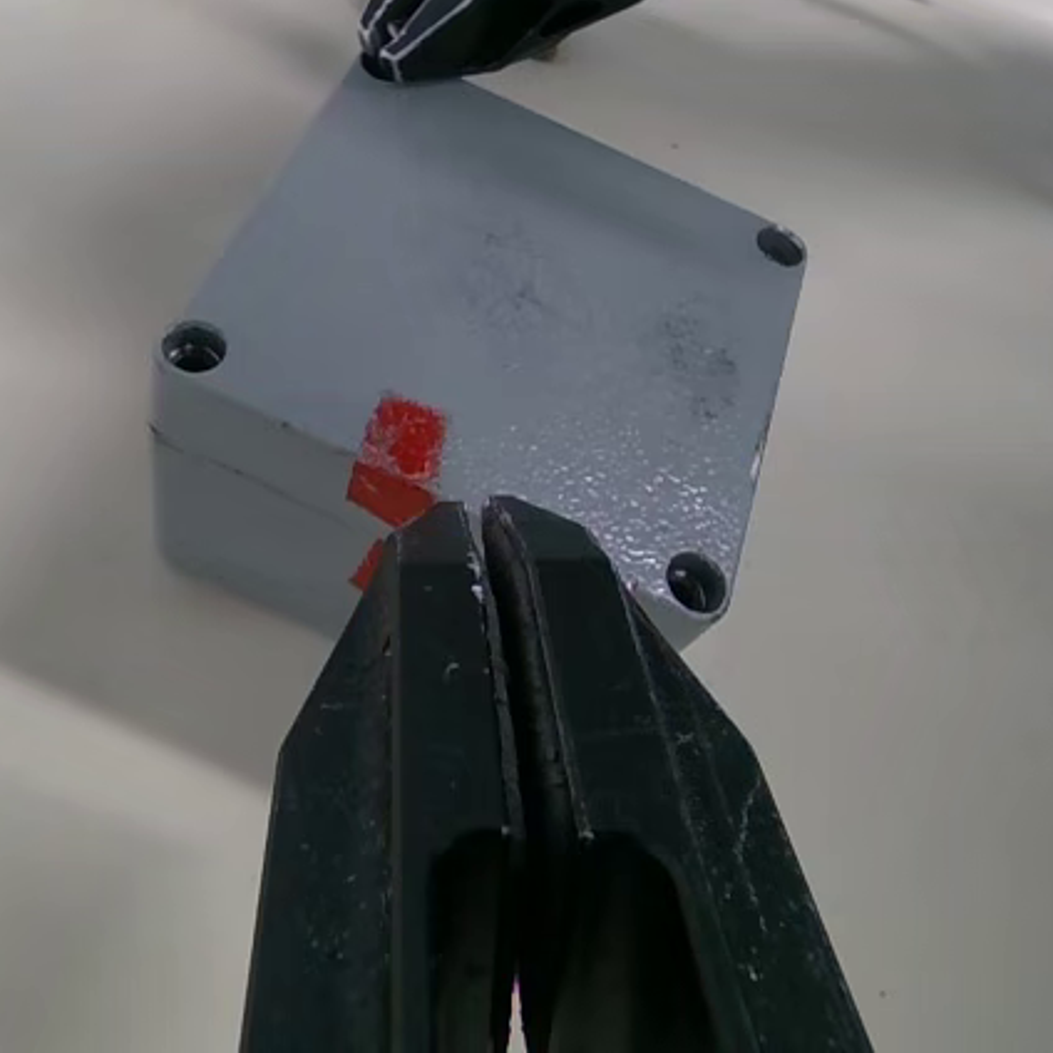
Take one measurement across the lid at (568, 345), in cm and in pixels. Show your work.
True size ≈ 7.5 cm
Opposite edges: (224, 256), (772, 398)
Size in pixels = √((772 − 224)² + (398 − 256)²) = 566 px
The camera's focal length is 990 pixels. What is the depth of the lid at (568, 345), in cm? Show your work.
Distance = focal length × true size ÷ size in pixels = 990 × 7.5 ÷ 566 = 13.1 cm
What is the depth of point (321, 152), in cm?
13.6
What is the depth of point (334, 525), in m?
0.13
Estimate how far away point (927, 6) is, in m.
0.29
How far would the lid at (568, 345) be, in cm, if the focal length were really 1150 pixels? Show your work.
Distance = focal length × true size ÷ size in pixels = 1150 × 7.5 ÷ 566 = 15.2 cm
